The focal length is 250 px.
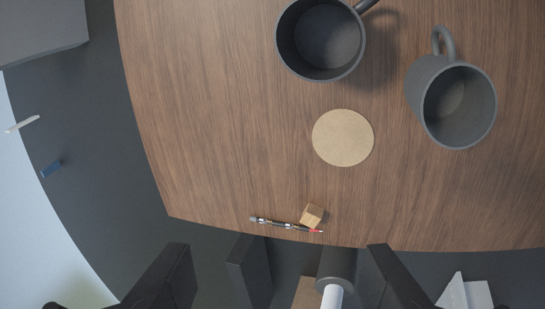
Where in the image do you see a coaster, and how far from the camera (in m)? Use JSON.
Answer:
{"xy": [342, 137], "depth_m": 0.345}

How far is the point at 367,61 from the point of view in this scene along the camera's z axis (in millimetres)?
291

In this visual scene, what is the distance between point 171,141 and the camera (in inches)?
17.95

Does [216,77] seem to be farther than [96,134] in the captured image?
No

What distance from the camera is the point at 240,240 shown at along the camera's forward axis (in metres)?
1.378

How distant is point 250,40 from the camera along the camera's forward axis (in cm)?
32.4

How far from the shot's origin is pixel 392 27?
0.260 meters

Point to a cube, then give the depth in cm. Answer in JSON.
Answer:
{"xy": [312, 215], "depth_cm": 39.6}

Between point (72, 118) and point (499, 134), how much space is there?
2.567 metres

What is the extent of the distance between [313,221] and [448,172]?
231 mm

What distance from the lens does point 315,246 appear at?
1462 mm

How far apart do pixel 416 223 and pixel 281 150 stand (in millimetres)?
264

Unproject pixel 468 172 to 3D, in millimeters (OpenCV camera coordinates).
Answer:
(301, 27, 304)

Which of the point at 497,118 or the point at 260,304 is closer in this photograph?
the point at 497,118

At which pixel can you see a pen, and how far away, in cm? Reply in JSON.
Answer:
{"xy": [283, 224], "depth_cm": 45.1}

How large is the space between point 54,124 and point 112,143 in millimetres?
1076

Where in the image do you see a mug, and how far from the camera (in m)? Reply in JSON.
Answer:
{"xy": [321, 38], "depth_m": 0.292}

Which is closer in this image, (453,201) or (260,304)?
(453,201)

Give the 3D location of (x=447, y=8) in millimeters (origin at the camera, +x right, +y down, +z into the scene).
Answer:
(217, -181, 222)

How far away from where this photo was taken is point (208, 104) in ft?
1.287

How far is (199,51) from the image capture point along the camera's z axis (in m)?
0.353
